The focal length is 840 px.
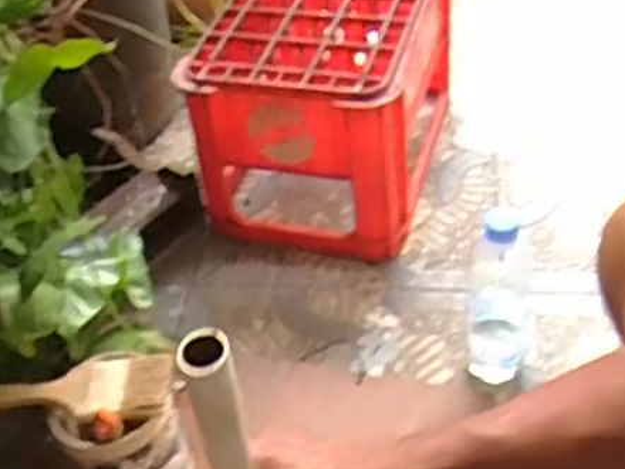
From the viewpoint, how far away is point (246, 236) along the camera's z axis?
1.109 m

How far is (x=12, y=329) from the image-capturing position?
0.764 meters

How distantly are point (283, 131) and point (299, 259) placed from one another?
19.4 cm

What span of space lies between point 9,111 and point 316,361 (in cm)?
45.0

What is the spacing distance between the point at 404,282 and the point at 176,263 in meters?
0.311

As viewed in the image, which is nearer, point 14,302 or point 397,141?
point 14,302

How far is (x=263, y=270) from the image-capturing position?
1104 millimetres

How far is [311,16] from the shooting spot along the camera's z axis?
1.083 meters

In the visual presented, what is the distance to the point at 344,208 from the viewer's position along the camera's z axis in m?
1.149

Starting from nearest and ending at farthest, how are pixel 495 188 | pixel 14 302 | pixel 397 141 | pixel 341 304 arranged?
pixel 14 302
pixel 397 141
pixel 341 304
pixel 495 188

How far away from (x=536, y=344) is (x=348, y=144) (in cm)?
31.8

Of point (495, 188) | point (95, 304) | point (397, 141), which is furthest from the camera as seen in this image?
point (495, 188)

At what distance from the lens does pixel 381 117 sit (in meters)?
0.916

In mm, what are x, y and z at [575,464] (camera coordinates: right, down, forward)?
(130, 113, 417)

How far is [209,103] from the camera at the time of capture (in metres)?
1.001

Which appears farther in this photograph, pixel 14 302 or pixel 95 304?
pixel 95 304

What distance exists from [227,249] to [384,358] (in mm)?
276

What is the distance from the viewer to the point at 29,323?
78.1cm

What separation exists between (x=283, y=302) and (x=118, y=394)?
0.345 m

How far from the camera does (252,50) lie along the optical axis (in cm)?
104.0

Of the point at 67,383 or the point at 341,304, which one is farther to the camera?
the point at 341,304

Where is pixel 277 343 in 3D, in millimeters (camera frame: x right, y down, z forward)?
(-43, 133, 1031)

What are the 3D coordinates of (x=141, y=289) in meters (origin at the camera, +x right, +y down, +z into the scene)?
(-0.186, 0.059, 0.916)
